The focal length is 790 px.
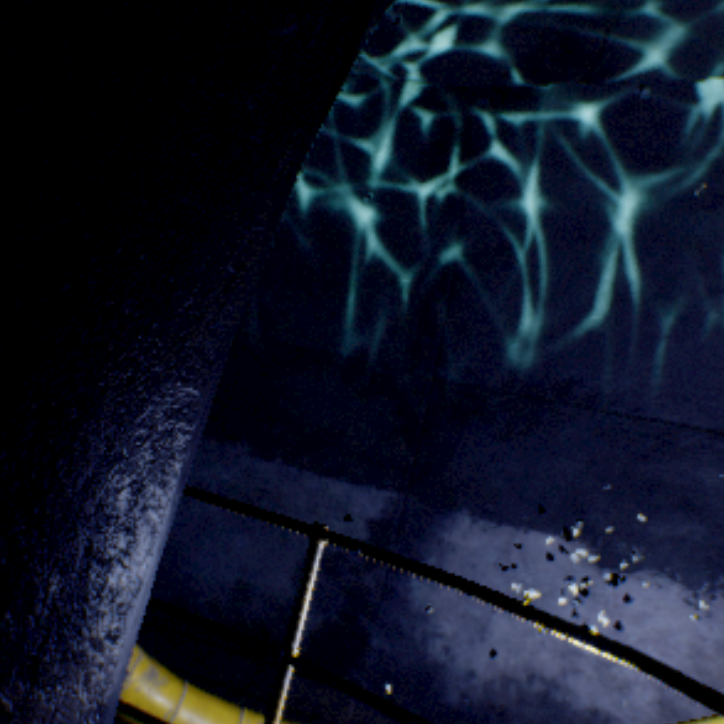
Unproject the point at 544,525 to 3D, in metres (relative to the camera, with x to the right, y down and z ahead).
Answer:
(1.31, 1.18, 5.69)

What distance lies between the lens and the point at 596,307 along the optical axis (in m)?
5.47

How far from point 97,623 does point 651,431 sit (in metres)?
5.00

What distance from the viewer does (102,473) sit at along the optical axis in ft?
2.90

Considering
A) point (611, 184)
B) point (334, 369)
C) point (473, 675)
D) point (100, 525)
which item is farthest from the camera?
point (334, 369)

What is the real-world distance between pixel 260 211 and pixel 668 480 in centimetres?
488

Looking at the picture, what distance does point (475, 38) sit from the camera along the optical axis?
414 centimetres

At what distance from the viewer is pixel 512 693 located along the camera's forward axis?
18.3 feet

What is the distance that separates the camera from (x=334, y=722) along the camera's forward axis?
19.4 ft

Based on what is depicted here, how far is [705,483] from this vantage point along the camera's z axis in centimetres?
520

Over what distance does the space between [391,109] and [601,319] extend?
199 cm

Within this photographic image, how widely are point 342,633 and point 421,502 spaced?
3.98ft

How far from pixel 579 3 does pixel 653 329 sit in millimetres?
2375

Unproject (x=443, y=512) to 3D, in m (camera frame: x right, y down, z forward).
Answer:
(0.62, 1.16, 6.03)

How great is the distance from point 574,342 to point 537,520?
1302mm

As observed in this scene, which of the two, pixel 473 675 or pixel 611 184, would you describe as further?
pixel 473 675

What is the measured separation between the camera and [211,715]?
16.4 feet

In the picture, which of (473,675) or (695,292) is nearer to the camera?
(695,292)

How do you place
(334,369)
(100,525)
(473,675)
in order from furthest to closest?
1. (334,369)
2. (473,675)
3. (100,525)

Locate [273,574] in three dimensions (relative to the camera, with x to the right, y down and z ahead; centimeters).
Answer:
(-73, 173, 631)

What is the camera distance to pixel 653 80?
13.6ft

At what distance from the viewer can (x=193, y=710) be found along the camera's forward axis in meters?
4.97
